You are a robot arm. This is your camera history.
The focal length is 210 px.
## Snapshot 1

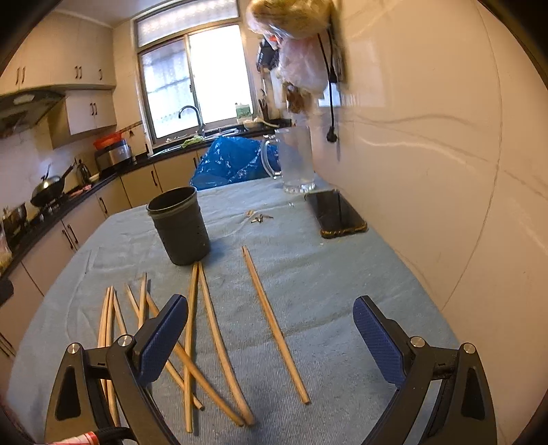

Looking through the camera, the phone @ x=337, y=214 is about 35.6 cm away.
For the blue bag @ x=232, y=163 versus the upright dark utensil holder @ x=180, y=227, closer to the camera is the upright dark utensil holder.
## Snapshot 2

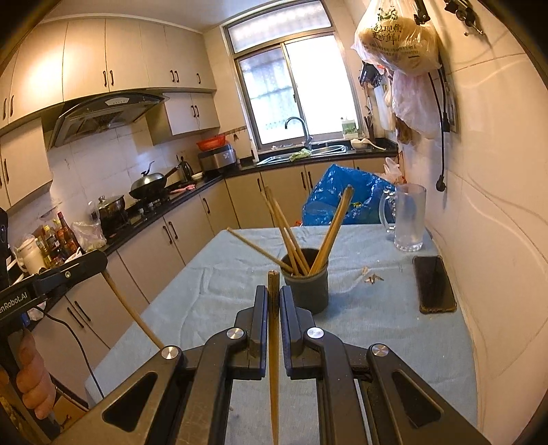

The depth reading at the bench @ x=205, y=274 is 55.8 cm.
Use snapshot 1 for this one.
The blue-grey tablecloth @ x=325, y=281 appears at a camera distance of 24.5 cm.
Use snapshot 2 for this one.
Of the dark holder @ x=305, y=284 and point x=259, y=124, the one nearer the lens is the dark holder @ x=305, y=284.
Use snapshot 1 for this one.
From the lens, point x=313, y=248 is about 30.2 cm away.
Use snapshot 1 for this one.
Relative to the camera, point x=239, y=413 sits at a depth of 12.5 cm.
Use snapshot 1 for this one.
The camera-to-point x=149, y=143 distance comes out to 154.9 cm.
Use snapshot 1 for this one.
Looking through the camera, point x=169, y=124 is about 178.8 cm away.
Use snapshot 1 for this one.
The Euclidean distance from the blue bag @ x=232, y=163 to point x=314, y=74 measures 48.0 cm.
